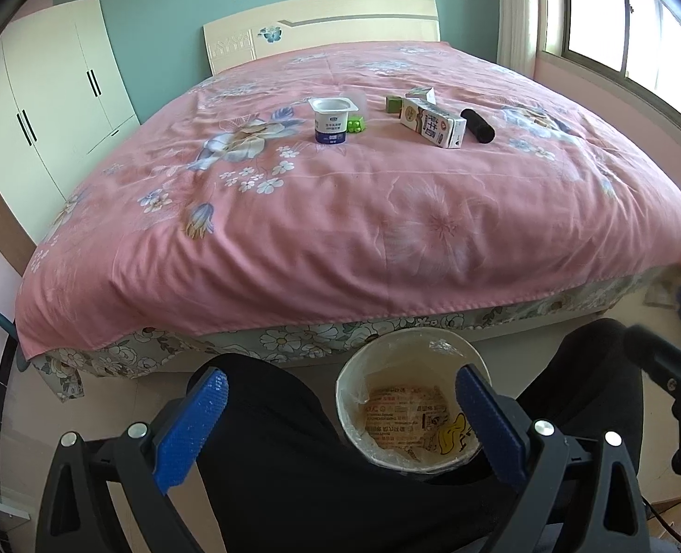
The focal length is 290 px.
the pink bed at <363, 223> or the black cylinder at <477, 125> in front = pink bed
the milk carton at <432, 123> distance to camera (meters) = 0.36
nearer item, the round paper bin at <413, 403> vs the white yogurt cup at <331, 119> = white yogurt cup
